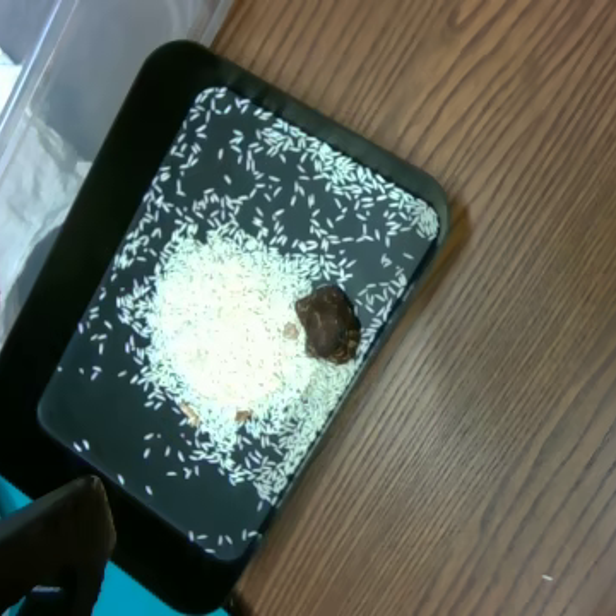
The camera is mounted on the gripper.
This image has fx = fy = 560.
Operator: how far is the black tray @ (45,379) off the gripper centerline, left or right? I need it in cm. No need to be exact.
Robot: 21 cm to the left
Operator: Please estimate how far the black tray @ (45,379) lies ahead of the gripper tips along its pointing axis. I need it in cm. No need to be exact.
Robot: ~23 cm
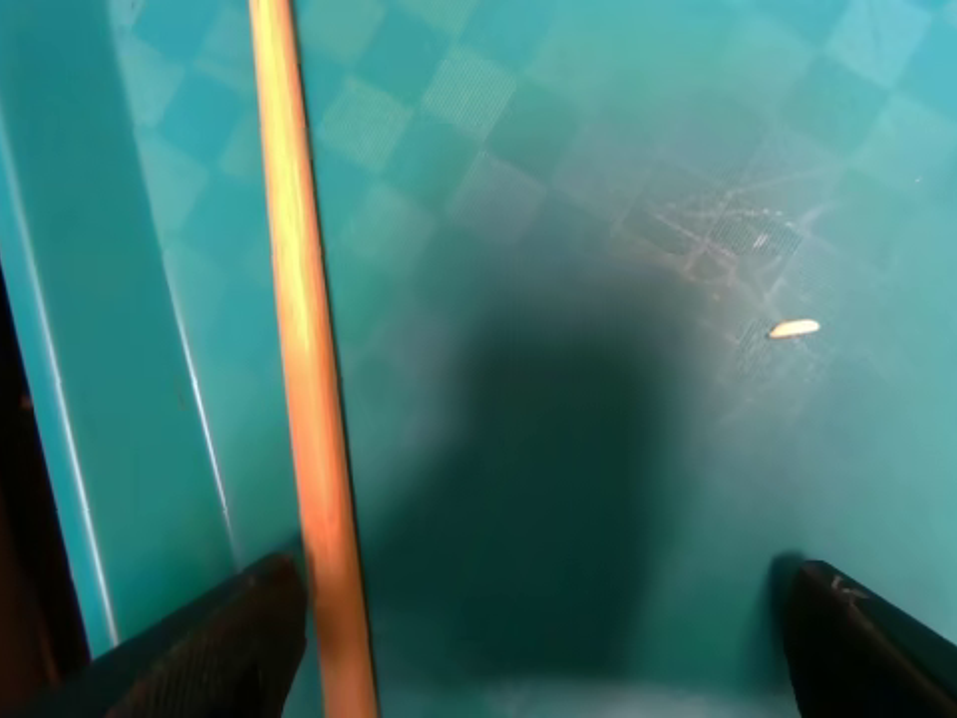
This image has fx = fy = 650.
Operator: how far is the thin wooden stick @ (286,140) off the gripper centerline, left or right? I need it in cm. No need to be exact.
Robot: 4 cm to the left
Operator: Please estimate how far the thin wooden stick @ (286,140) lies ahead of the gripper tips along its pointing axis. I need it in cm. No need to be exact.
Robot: ~4 cm
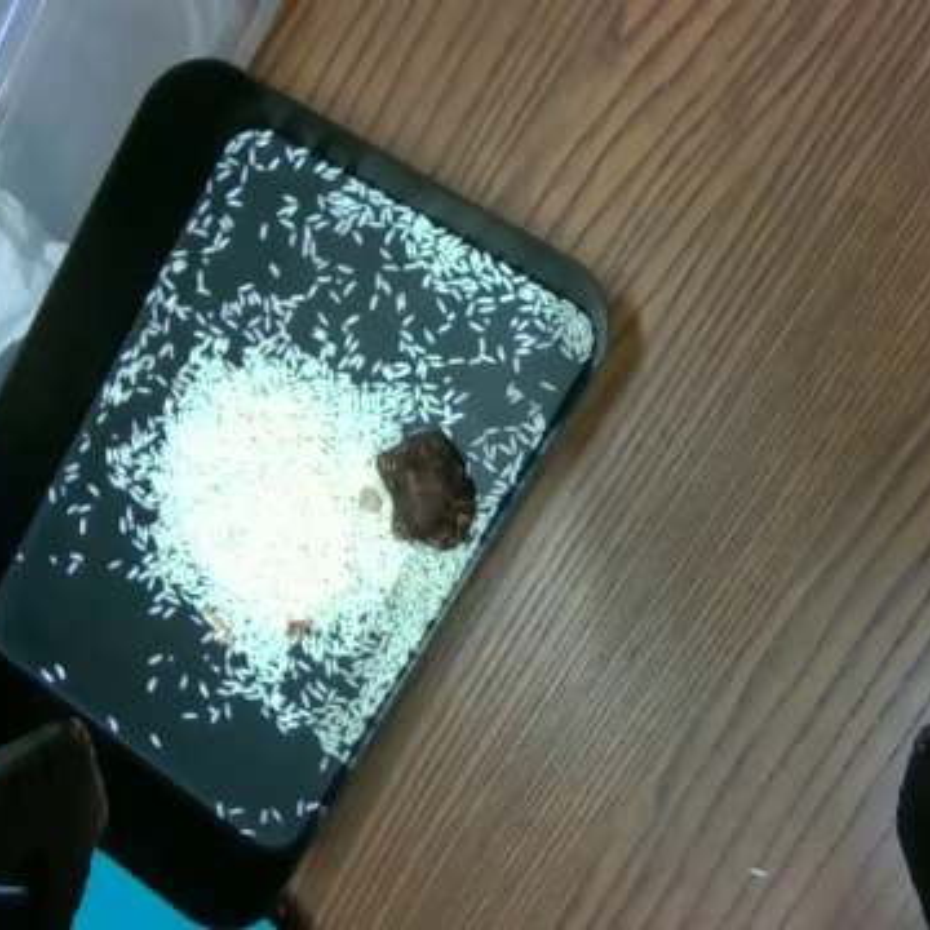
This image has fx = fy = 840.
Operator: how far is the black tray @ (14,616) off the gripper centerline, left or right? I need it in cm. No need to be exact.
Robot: 21 cm to the left
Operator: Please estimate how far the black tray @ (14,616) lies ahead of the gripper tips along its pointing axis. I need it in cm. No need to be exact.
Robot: ~22 cm
